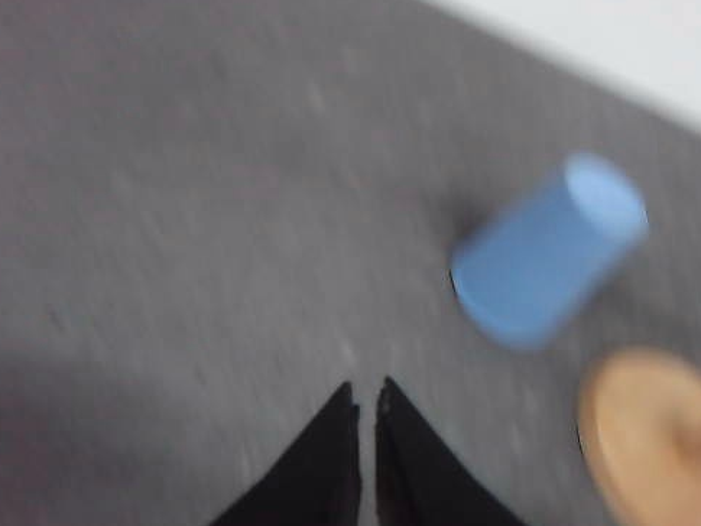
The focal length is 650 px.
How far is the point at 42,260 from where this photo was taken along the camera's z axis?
347mm

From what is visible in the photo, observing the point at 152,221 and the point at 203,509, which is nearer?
the point at 203,509

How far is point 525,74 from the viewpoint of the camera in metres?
0.69

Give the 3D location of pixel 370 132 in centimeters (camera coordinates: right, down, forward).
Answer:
(1.6, -10.5, 52.2)

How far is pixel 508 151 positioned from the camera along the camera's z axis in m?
0.58

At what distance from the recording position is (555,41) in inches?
28.49

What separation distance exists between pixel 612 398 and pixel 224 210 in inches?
11.06

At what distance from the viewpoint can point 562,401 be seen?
1.417 feet

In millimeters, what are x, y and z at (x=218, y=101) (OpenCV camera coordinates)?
(-95, -116, 473)

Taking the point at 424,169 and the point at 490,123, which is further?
the point at 490,123

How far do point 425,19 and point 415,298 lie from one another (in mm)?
371

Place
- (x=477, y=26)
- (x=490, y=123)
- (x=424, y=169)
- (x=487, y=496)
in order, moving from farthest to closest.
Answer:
(x=477, y=26)
(x=490, y=123)
(x=424, y=169)
(x=487, y=496)

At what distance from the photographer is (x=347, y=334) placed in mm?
395

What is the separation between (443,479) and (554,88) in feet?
2.22

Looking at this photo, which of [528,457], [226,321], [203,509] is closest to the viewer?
[203,509]

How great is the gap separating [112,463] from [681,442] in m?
0.35

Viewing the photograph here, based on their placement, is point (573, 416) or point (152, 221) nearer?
point (152, 221)

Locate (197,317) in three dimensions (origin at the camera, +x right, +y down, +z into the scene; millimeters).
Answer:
(-83, 29, 362)

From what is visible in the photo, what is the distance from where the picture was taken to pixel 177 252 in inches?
15.06

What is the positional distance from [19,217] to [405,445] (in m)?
0.32

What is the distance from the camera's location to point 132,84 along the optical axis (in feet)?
1.47

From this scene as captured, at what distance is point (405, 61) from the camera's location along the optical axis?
609 millimetres

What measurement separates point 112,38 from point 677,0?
1.832ft
